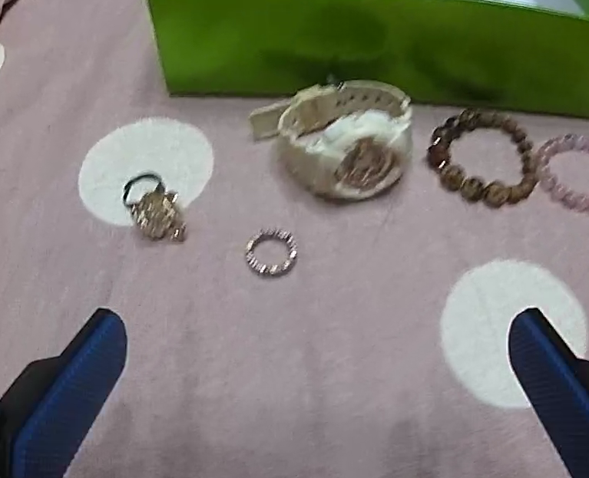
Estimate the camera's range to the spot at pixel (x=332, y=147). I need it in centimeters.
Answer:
About 19.5 cm.
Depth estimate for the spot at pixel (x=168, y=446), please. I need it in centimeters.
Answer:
About 16.4 cm.
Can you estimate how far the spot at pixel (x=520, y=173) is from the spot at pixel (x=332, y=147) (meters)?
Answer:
About 0.113 m.
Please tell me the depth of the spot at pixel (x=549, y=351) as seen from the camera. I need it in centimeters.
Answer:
About 9.0 cm.
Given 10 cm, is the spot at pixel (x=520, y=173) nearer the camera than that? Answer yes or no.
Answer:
No.
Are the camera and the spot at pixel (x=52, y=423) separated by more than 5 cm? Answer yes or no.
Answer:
Yes.
